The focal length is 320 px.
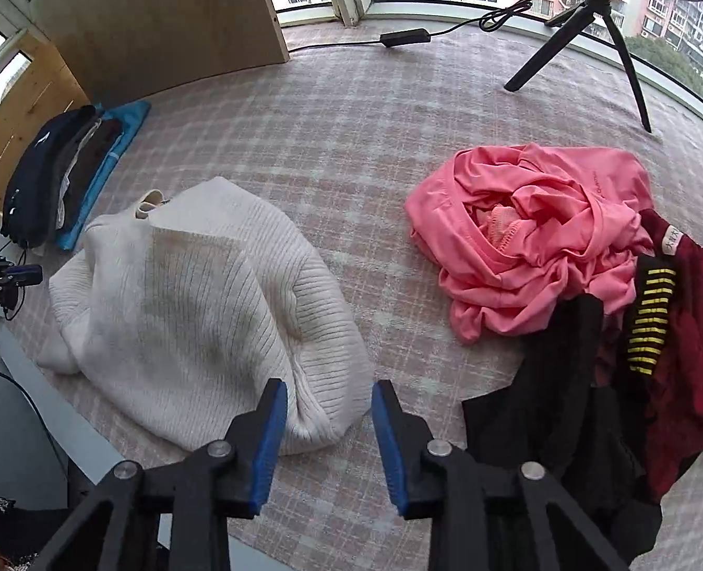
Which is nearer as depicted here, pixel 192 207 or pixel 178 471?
pixel 178 471

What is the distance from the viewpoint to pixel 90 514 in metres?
0.040

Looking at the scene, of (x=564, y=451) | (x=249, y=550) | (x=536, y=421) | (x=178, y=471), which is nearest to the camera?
(x=178, y=471)

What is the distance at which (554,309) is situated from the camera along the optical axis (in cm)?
19.4

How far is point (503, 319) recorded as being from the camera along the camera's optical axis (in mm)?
204

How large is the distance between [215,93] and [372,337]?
0.437m

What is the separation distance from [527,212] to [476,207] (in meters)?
0.045

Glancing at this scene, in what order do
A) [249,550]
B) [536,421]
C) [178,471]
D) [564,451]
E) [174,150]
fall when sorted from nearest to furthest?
[178,471] → [564,451] → [536,421] → [249,550] → [174,150]

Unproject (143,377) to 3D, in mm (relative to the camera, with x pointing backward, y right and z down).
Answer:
(-237, -186, 81)

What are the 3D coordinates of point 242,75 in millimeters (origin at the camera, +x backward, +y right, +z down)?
(-404, -161, -333)

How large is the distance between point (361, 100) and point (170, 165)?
26.3 cm

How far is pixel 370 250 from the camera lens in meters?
0.266

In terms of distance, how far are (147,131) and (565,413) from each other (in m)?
0.643

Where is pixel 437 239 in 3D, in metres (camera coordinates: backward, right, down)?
(-0.225, 0.062, -0.033)

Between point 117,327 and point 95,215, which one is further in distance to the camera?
point 95,215

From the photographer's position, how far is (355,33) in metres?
0.390

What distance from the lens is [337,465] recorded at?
0.216 metres

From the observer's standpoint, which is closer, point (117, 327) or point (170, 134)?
point (117, 327)

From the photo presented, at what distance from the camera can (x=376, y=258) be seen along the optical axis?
0.263 meters

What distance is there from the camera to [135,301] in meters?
0.219

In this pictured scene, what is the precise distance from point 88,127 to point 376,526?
665 mm

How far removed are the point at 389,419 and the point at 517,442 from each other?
0.465 feet

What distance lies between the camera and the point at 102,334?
0.227 m
